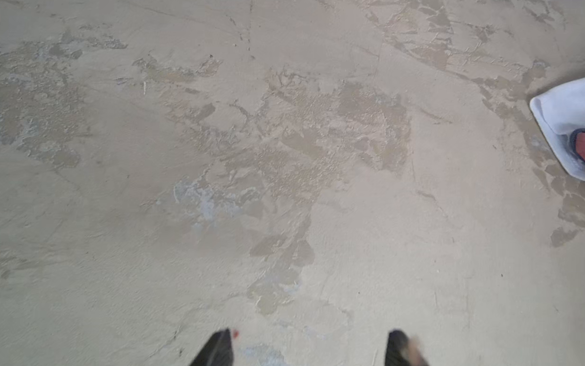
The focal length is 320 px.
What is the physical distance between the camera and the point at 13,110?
0.259m

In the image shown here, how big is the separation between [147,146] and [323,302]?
180 mm

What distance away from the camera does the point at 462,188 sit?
11.21 inches

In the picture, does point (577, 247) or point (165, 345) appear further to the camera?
point (577, 247)

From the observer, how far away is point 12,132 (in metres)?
0.253

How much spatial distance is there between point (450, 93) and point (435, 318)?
204mm

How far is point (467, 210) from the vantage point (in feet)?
0.914

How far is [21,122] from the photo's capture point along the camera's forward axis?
25.6 centimetres

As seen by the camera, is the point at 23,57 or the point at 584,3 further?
the point at 584,3

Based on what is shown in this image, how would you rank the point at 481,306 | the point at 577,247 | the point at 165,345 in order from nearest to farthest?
the point at 165,345 < the point at 481,306 < the point at 577,247

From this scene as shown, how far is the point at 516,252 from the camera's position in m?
0.272

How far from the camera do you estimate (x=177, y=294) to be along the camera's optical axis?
0.232m

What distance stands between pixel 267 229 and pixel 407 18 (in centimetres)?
27.0

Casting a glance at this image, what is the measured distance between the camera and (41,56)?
275 mm

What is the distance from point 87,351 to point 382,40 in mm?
351

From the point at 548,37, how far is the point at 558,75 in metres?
0.053

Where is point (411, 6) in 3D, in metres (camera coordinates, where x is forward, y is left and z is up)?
(0.350, -0.137, 0.189)

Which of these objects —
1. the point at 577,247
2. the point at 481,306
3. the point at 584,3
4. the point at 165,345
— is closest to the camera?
the point at 165,345

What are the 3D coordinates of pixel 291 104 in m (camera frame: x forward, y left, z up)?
(0.290, 0.001, 0.068)

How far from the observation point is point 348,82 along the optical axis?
1.004 ft

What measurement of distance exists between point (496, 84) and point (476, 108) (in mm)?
44

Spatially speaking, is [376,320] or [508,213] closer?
[376,320]

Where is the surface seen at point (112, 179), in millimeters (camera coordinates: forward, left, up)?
(251, 137, 3)
